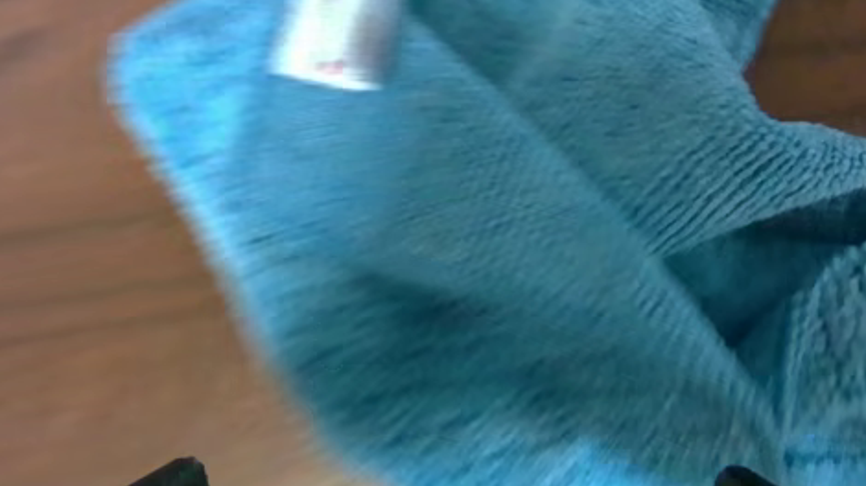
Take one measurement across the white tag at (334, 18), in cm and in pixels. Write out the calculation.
Real size: about 2.3 cm
Endpoints: (290, 7), (395, 34)
Size in pixels = sqrt((395 - 290)^2 + (34 - 7)^2) = 108 px
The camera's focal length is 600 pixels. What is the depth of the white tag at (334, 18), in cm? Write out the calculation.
Depth = focal length * real size / size in pixels = 600 * 2.3 / 108 = 12.8 cm
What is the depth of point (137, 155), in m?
0.171
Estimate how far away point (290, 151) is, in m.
0.133
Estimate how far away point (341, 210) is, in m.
0.130
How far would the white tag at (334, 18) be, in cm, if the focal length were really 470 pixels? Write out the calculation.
Depth = focal length * real size / size in pixels = 470 * 2.3 / 108 = 10.0 cm
